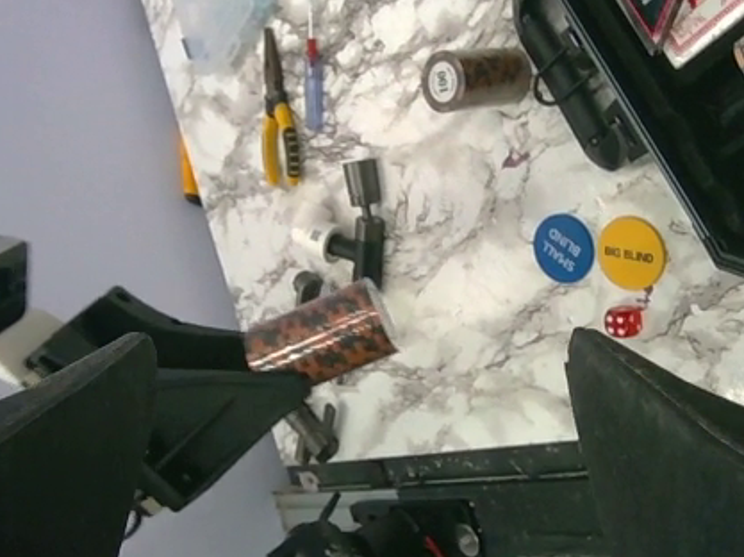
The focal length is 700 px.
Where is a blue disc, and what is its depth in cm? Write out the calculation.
Location: (564, 240)
Endpoints: (564, 215), (564, 282)
Apparent size = 282 - 215 = 67 px
Actual size ≈ 4.8 cm
Depth = focal length * actual size / apparent size = 700 * 4.8 / 67 = 50.1 cm
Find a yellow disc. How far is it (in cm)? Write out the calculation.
Location: (630, 245)
Endpoints: (632, 216), (632, 290)
Apparent size = 290 - 216 = 74 px
Actual size ≈ 4.7 cm
Depth = focal length * actual size / apparent size = 700 * 4.7 / 74 = 44.5 cm
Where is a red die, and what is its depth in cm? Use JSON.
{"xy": [623, 320], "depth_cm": 44.7}
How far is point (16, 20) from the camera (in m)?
0.914
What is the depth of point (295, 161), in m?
0.722
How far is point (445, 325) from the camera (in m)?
0.604
